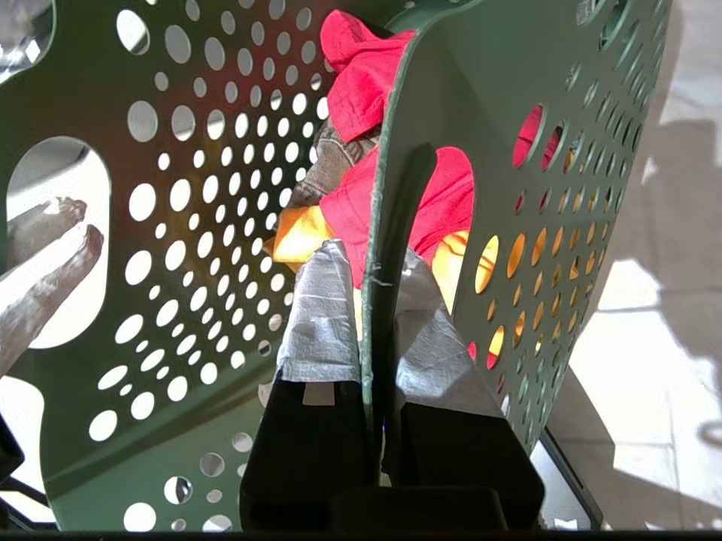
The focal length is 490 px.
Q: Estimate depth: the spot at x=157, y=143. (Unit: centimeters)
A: 20.3 cm
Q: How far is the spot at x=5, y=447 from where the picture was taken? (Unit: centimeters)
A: 17.3 cm
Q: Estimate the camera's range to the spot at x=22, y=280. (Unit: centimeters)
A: 17.5 cm
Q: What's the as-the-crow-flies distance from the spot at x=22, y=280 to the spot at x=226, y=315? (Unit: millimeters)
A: 113 mm
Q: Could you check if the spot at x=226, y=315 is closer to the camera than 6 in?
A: no
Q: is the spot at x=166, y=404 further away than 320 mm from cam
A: no
